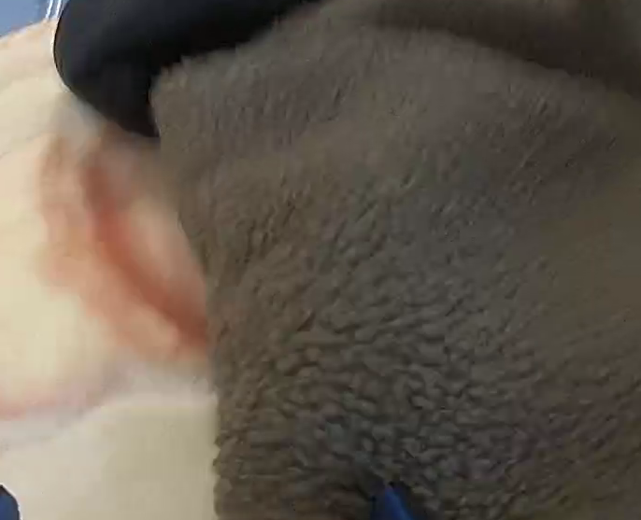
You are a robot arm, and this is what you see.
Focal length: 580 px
> Looking at this photo, what's the depth of the spot at x=304, y=424, in metres?
The camera sees the spot at x=304, y=424 at a depth of 0.117 meters.
> Estimate the depth separation of the spot at x=19, y=291 relative to the spot at x=307, y=163. (Unit: metres)
The spot at x=19, y=291 is more remote from the camera than the spot at x=307, y=163 by 0.027 meters.
> Distance, the spot at x=304, y=424 to the spot at x=171, y=124, in metres?
The direct distance between the spot at x=304, y=424 and the spot at x=171, y=124 works out to 0.123 meters.
